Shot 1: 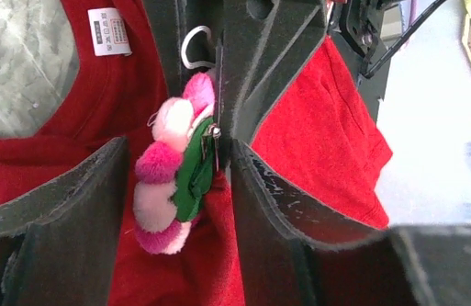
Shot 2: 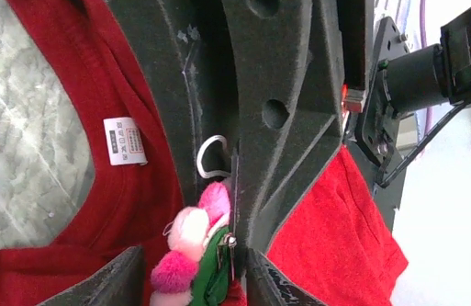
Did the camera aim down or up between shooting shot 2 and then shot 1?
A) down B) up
A)
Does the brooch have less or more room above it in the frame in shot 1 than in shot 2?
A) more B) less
B)
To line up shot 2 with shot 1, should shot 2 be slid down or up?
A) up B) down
A)
